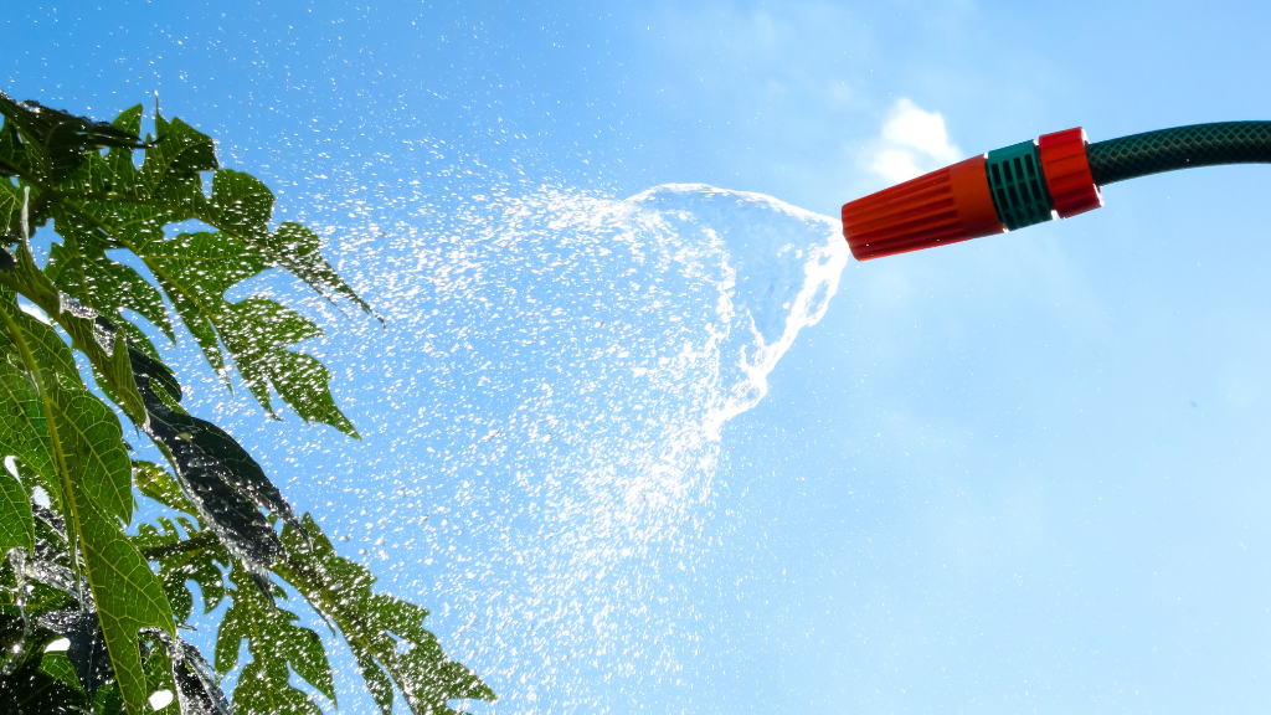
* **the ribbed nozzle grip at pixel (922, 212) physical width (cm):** 3
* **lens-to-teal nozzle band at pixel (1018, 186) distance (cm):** 48
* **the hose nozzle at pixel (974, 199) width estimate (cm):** 3
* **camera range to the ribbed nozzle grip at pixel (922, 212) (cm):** 50
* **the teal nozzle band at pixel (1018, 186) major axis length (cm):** 3
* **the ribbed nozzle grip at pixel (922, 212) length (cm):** 7
